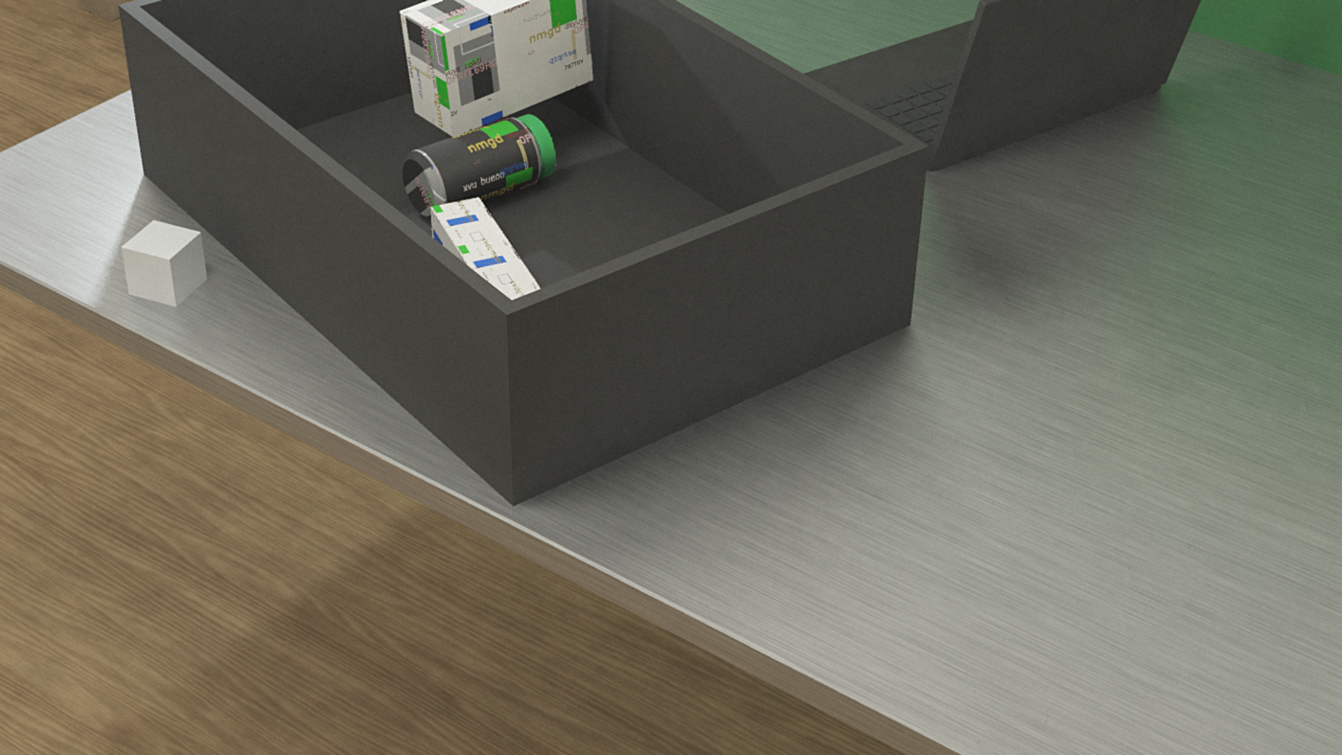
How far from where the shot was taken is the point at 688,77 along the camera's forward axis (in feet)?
6.066

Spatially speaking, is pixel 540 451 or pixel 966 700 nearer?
pixel 966 700

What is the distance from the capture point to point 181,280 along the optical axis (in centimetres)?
174.1

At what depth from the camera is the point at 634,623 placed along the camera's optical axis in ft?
8.255

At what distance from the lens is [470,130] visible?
6.106ft

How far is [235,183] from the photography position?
174.9cm

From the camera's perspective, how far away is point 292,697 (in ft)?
7.885

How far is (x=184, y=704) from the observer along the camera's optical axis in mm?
2391

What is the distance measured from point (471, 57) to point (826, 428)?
480 mm

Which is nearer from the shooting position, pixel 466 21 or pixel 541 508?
pixel 541 508

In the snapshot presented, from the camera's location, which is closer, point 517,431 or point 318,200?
point 517,431

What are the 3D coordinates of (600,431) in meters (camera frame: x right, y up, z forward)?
(-0.053, -0.040, 1.559)

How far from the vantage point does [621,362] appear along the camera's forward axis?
1.537 metres

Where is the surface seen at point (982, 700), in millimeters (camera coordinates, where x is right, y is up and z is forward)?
(206, -214, 1382)

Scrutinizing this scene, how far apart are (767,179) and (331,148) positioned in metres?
0.431

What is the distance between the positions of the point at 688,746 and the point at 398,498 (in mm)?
573

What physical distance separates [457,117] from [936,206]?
1.439ft
